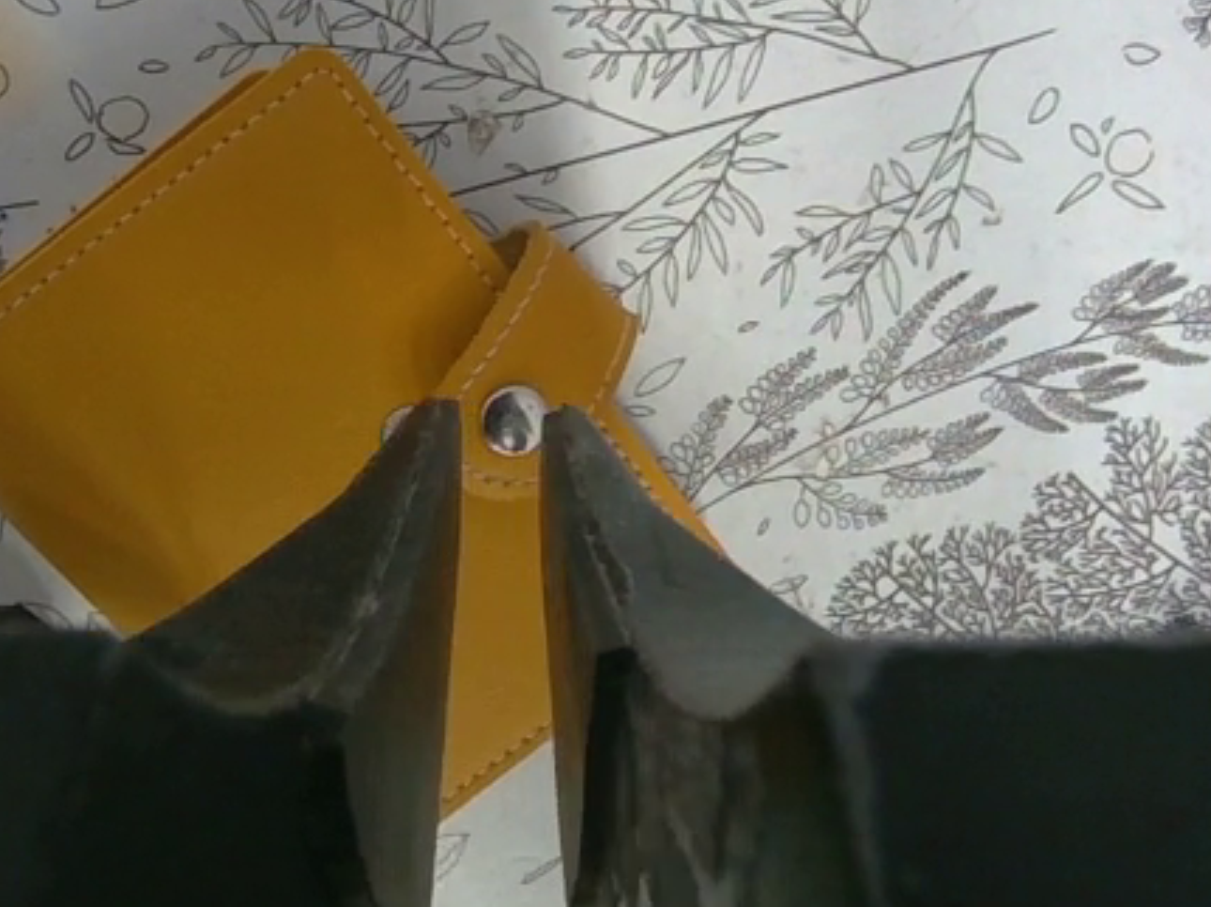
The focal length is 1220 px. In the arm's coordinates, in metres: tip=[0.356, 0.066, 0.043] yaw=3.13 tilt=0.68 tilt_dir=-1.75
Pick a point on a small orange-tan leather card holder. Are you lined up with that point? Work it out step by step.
Small orange-tan leather card holder: at (164, 381)
Spot straight below the gripper: (480, 387)
Gap right in the image: about -0.043 m
Gap up in the image: about 0.003 m
Image right, in the arm's axes = (cos(yaw), sin(yaw)) = (cos(3.13), sin(3.13)) = (-1.000, 0.012)
Image up, in the arm's axes = (-sin(yaw), cos(yaw)) = (-0.012, -1.000)
Move = gap right * image right + gap up * image up = -0.043 * (-1.000, 0.012) + 0.003 * (-0.012, -1.000) = (0.043, -0.004) m
New position = tip + move = (0.356, 0.066) + (0.043, -0.004) = (0.399, 0.062) m
Distance to move = sqrt(0.043^2 + (-0.004)^2) = 0.043 m
Lined up (within 0.02 m)? 0.043 >= 0.02, so no
